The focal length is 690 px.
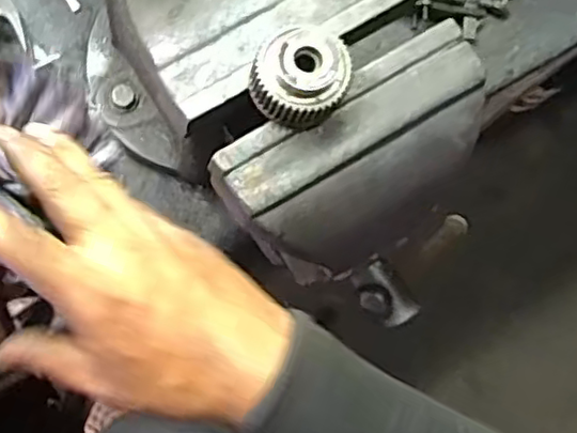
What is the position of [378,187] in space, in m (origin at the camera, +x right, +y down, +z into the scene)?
(0.059, -0.021, 0.509)

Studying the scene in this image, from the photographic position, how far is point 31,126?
35.7cm

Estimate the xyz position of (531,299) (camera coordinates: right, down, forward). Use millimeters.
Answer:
(488, 168, 1628)

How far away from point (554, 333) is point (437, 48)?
4.076 ft

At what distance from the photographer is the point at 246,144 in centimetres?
47.0

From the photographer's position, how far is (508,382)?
1.594 m

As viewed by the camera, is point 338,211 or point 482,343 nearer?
point 338,211

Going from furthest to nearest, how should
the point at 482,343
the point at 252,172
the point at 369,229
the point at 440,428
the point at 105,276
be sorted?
the point at 482,343 → the point at 369,229 → the point at 252,172 → the point at 440,428 → the point at 105,276

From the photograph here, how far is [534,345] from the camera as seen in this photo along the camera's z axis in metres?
1.614

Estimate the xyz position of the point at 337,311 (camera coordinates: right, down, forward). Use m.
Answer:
(0.077, 0.168, 1.312)

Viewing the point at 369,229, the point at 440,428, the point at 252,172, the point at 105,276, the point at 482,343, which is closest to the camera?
the point at 105,276

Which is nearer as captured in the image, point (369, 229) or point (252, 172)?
point (252, 172)

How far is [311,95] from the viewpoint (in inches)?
17.85

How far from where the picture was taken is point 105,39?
0.714 meters

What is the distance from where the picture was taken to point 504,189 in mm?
1674

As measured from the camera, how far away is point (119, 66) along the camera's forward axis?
710 mm

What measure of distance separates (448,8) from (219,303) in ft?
1.907

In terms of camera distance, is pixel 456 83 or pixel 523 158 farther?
pixel 523 158

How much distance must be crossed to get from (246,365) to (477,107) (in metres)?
0.283

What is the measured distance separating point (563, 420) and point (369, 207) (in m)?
1.243

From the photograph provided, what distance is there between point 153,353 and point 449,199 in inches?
55.83

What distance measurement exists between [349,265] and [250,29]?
204mm

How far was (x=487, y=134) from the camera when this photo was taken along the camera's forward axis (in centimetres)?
168.8
